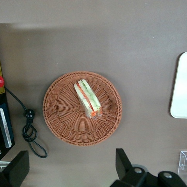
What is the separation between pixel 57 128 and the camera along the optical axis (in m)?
0.593

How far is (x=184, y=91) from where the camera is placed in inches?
23.65

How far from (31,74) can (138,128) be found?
1.591ft

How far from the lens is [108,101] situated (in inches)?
23.37

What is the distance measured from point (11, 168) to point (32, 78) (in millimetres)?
524

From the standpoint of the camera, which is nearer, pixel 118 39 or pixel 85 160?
pixel 118 39

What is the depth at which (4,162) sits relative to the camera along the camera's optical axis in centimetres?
66.1

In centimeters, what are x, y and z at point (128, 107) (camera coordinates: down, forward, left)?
(5.6, 61.5, -14.4)

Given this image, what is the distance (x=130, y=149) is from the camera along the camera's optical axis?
0.655 m

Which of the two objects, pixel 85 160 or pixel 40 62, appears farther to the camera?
pixel 85 160

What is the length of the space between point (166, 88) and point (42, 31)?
51.9 cm

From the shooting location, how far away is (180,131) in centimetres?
63.8

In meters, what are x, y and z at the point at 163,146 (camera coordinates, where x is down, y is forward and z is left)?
(0.232, 0.653, -0.307)

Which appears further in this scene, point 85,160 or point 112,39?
point 85,160

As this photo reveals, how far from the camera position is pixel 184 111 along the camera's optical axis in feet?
2.026

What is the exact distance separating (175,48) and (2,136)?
2.375 feet

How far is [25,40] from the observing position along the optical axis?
1.837 ft
